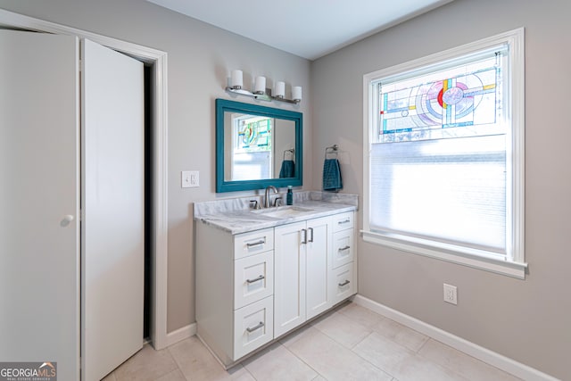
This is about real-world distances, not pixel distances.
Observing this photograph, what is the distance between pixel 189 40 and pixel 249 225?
1472 mm

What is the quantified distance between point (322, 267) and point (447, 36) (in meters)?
1.97

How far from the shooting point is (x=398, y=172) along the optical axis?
2.21m

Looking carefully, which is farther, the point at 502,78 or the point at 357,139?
the point at 357,139

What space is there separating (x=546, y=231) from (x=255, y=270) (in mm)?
1753

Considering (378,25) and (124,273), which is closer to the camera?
(124,273)

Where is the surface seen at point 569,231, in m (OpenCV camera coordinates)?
(1.58, 0.23, 1.45)

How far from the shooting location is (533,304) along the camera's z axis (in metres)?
1.57

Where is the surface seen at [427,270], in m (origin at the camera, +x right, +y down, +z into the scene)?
(1.10, 0.62, 2.03)

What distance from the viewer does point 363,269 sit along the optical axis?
2.46 metres

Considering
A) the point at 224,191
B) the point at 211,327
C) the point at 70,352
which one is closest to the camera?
the point at 70,352

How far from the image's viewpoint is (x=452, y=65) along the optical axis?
1906 mm

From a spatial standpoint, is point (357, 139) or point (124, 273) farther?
point (357, 139)

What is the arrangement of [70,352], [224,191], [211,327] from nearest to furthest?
[70,352] < [211,327] < [224,191]

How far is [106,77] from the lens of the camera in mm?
1560

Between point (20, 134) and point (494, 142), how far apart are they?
8.96 feet

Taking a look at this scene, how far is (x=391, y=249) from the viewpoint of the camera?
88.8 inches

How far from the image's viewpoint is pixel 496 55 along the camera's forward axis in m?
1.71

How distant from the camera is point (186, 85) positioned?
1.96 metres

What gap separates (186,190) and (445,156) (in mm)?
1947

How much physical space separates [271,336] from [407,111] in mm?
2031

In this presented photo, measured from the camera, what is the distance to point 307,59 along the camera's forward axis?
9.30ft

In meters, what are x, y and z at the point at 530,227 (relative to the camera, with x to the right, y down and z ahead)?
(1.48, 0.22, 1.58)
